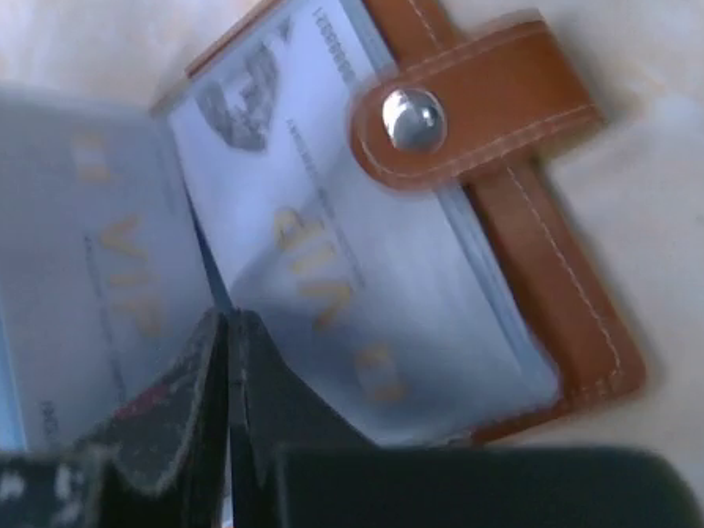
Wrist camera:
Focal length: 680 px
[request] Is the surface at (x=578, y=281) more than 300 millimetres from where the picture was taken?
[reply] no
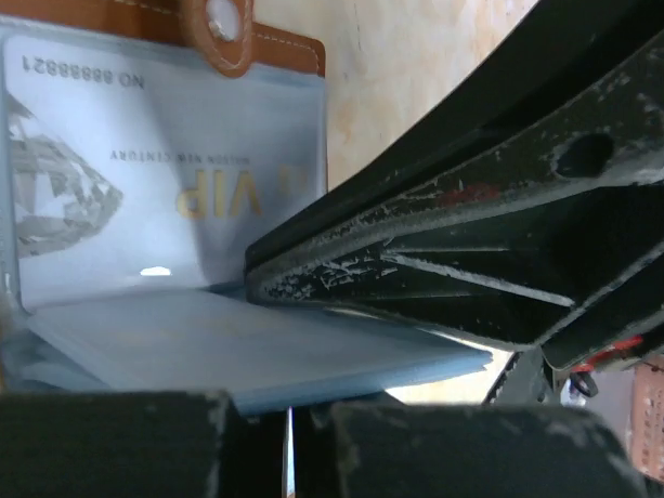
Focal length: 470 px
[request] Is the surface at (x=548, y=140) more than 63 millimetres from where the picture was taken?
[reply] yes
